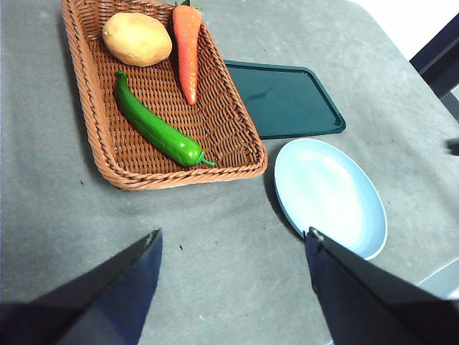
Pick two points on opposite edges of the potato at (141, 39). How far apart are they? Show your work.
Real span ≈ 8.3 cm
Edge pixels: (102, 38), (170, 41)
Apparent span = √((170 - 102)² + (41 - 38)²) = 68 px
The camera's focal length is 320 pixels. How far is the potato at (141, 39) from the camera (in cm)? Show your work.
Distance from the camera = focal length · real span / apparent span = 320 · 8.3 / 68 = 39.1 cm
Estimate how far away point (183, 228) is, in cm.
35.7
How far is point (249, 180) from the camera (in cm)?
43.9
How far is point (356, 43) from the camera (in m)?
0.869
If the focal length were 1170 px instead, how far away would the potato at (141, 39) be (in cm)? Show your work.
Distance from the camera = focal length · real span / apparent span = 1170 · 8.3 / 68 = 142.8 cm
